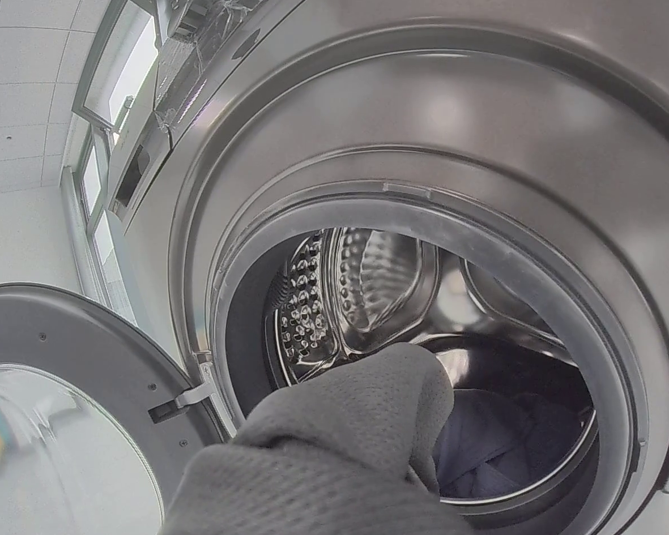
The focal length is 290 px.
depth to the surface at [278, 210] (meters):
0.17
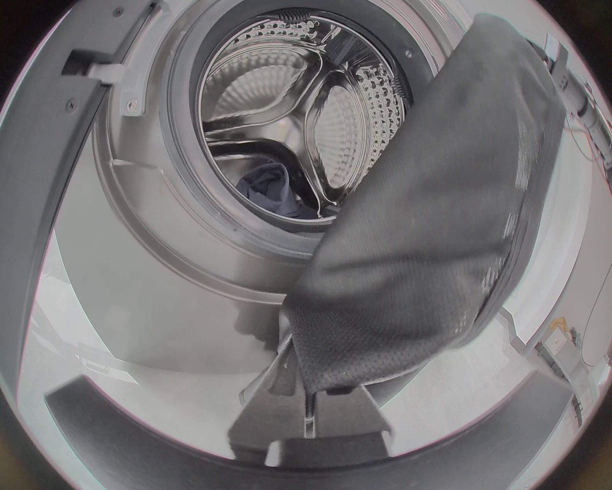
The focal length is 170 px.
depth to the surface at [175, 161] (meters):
0.10
